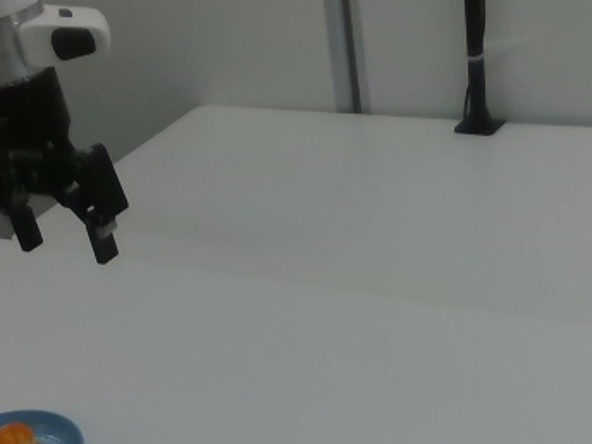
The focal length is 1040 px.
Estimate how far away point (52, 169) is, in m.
0.864
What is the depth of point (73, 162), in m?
0.856
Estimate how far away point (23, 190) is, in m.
0.899
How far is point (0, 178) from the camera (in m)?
0.935
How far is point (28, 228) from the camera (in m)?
0.944
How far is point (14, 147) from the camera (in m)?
0.838
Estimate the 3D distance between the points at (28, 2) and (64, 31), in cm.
3.3
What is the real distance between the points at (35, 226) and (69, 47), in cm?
19.5
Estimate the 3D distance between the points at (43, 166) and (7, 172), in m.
0.038
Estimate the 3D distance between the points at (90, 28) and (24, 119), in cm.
8.9
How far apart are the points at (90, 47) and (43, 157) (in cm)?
10.1
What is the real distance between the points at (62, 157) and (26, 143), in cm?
3.1
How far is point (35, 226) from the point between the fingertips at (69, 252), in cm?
4.7
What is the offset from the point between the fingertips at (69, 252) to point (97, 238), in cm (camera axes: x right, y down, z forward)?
3.4, -0.8, -4.3
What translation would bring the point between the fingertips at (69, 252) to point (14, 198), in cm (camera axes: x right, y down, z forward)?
-4.2, -4.4, -2.4
